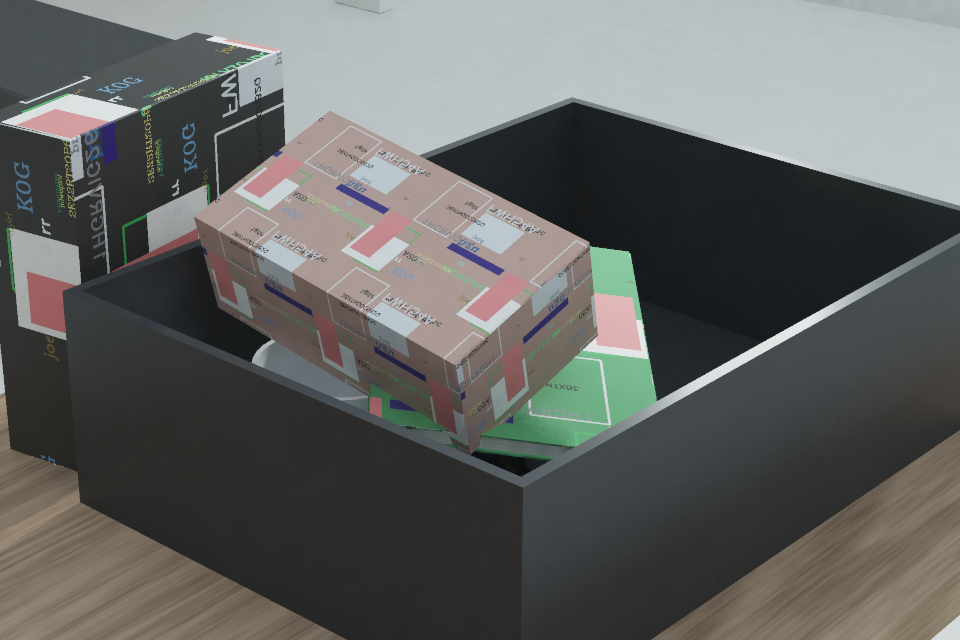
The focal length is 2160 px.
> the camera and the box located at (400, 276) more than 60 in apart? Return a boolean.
false
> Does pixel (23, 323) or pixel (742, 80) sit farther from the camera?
pixel (742, 80)
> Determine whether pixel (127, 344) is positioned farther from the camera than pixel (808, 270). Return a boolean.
false
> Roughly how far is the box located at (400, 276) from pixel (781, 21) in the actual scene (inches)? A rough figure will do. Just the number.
124
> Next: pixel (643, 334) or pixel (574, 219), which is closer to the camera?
pixel (643, 334)
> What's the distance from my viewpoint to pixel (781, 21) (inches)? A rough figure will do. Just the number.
160
